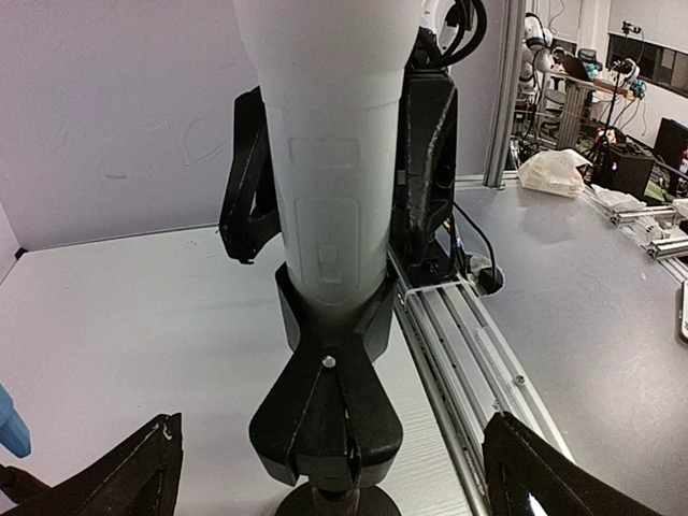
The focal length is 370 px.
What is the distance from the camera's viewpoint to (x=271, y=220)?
0.151 m

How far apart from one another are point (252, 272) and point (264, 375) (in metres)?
0.187

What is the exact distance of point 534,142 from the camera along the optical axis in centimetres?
273.0

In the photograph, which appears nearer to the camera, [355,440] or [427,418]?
[355,440]

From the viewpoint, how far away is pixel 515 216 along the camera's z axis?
2.072ft

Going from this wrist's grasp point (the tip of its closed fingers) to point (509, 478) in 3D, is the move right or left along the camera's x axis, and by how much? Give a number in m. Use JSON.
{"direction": "right", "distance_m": 0.047}

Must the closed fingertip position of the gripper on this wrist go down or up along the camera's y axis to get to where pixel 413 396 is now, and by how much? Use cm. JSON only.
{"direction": "down", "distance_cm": 9.7}

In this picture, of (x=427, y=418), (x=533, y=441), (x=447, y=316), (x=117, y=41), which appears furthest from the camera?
(x=117, y=41)

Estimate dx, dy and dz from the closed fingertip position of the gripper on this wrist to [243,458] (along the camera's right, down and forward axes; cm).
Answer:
(-8.5, 14.2, 20.8)

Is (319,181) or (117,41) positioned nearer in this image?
(319,181)

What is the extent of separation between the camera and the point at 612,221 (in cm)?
61.8

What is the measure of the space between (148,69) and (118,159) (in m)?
0.176

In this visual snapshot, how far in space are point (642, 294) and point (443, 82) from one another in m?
0.559

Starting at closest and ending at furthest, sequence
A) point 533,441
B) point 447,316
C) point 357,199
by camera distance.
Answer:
point 533,441 < point 357,199 < point 447,316

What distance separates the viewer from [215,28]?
49.2cm

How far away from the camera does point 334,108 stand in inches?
3.22

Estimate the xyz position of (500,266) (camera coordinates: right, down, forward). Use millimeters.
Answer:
(252, 21, 515)

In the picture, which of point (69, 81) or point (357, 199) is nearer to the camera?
point (357, 199)

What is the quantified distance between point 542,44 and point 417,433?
200.2 cm

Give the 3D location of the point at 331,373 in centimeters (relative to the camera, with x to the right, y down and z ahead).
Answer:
(-0.1, 3.5, 10.0)

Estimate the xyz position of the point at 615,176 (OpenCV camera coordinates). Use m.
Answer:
(2.010, -0.536, 2.043)

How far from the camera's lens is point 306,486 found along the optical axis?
273mm

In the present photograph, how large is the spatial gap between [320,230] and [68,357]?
472 millimetres

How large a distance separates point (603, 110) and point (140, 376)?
12.206 feet

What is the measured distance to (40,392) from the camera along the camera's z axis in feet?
1.097

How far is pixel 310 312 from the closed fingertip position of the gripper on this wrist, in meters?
0.043

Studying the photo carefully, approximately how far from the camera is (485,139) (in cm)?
69.0
